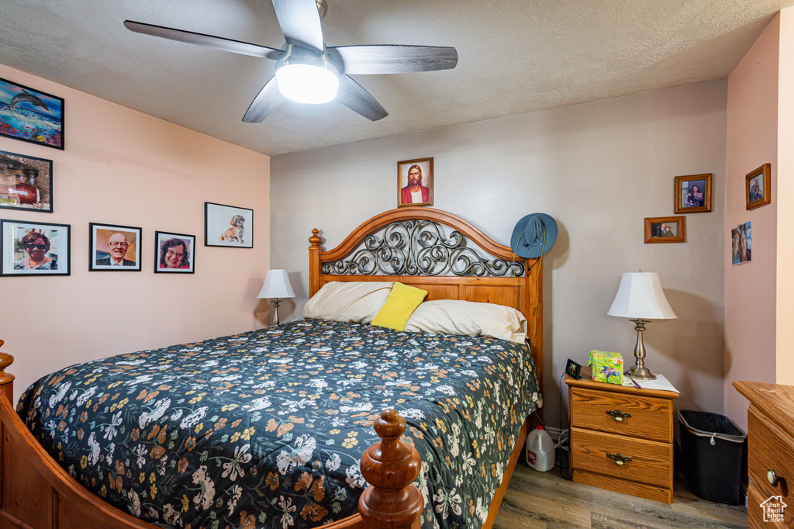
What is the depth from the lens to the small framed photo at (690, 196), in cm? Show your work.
Opposite edges: (693, 174), (693, 212)
Actual size across the view ≈ 24.8 cm
Size in pixels = 212 − 174 = 38 px
Focal length ≈ 370 px
Distance = focal length × actual size ÷ size in pixels = 370 × 24.8 ÷ 38 = 241.5 cm
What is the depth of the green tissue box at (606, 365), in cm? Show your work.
Opposite edges: (606, 351), (606, 382)
Actual size across the view ≈ 18.8 cm
Size in pixels = 382 − 351 = 31 px
Distance = focal length × actual size ÷ size in pixels = 370 × 18.8 ÷ 31 = 224.4 cm
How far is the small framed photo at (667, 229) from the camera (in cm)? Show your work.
Opposite edges: (644, 230), (685, 229)
Actual size across the view ≈ 27.9 cm
Size in pixels = √((685 − 644)² + (230 − 229)²) = 41 px
Distance = focal length × actual size ÷ size in pixels = 370 × 27.9 ÷ 41 = 251.8 cm
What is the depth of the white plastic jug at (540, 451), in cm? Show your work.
Opposite edges: (539, 424), (540, 471)
Actual size across the view ≈ 30.5 cm
Size in pixels = √((540 − 539)² + (471 − 424)²) = 47 px
Distance = focal length × actual size ÷ size in pixels = 370 × 30.5 ÷ 47 = 240.1 cm
